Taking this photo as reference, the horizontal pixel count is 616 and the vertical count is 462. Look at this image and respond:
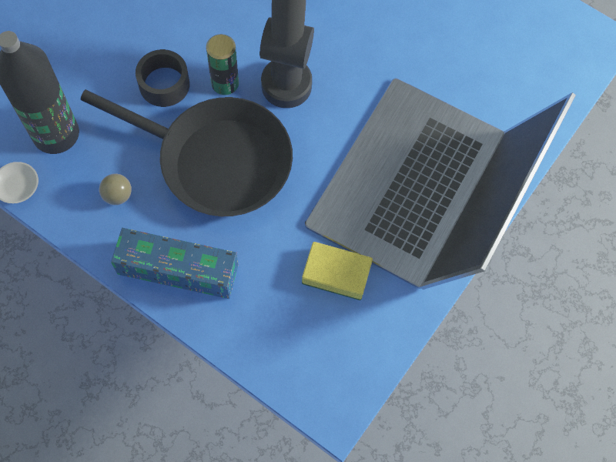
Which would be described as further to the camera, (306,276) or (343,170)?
(343,170)

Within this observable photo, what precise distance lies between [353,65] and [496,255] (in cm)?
78.3

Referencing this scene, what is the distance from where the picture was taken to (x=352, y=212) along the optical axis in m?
1.60

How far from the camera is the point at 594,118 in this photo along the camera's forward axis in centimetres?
243.6

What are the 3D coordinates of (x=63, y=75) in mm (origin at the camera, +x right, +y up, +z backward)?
(-470, 298, -1704)

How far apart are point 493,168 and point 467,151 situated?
0.08 metres

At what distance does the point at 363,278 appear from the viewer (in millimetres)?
1533

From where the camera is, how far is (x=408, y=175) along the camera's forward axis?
1.63 meters

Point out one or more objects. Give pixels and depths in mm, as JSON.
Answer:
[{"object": "pan", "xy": [218, 153], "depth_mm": 1648}]

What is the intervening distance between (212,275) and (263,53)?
398 millimetres

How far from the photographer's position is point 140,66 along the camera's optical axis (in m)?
1.66

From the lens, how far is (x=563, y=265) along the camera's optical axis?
2278 millimetres

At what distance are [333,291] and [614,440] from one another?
38.47 inches

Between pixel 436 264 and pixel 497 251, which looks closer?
pixel 436 264

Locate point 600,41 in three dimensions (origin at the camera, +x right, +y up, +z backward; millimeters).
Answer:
(581, 376, -1764)

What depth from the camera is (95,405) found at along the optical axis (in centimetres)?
211.7

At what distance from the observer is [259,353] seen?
1.52 meters

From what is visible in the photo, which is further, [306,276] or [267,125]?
[267,125]
